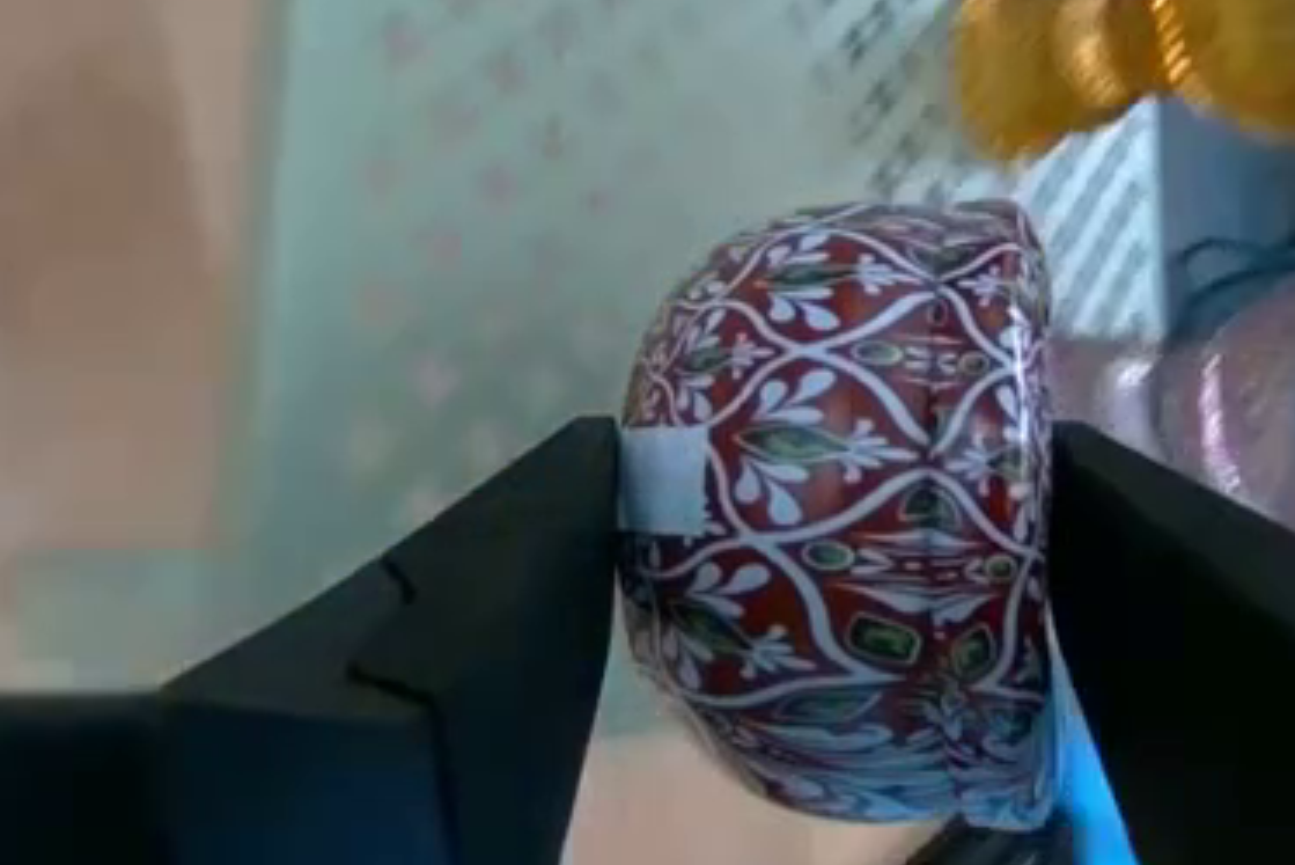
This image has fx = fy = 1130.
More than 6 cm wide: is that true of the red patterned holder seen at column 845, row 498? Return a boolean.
false
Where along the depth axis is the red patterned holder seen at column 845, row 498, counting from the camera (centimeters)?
The camera is 9.1 cm from the red patterned holder seen at column 845, row 498.
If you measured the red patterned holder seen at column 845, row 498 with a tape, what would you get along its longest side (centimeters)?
5.5 cm or so.
